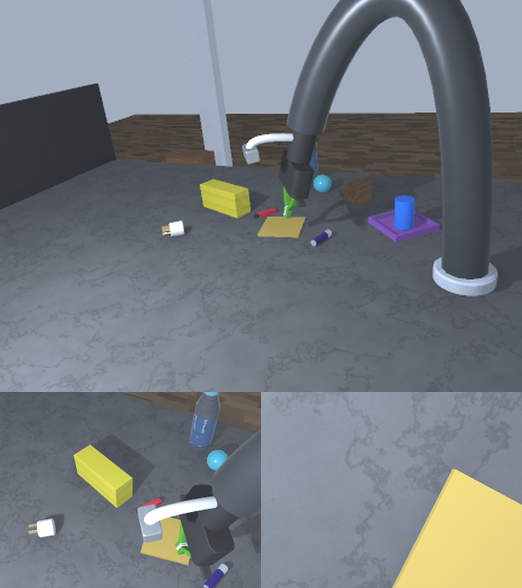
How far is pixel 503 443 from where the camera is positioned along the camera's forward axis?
0.187 meters

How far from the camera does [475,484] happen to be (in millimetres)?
182

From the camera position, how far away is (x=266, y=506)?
17.2 cm

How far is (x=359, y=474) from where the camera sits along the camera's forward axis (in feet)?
0.583
